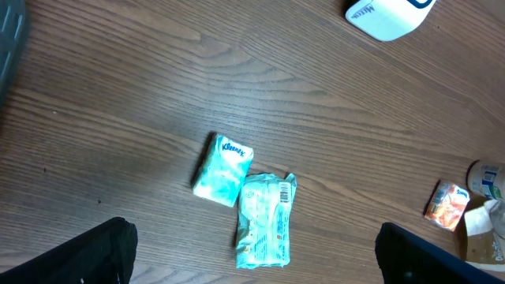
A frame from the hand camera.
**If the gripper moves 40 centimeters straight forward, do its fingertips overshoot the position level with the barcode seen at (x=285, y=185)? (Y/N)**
Y

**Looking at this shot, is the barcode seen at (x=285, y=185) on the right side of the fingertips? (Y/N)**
Y

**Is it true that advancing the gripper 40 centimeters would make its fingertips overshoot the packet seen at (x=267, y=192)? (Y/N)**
Y

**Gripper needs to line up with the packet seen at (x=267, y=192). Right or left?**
right

